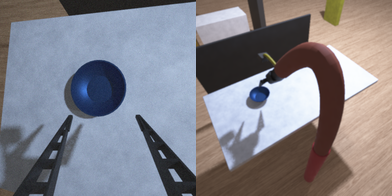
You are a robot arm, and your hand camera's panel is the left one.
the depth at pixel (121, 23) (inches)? Maybe 11.1 in.
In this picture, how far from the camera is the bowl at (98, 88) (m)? It's roughly 0.286 m from the lens.
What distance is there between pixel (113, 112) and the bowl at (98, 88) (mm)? Around 71 mm.
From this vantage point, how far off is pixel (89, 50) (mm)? Approximately 297 mm.
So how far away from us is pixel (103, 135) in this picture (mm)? Its depth is about 286 mm.
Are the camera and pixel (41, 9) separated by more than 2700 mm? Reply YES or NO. NO
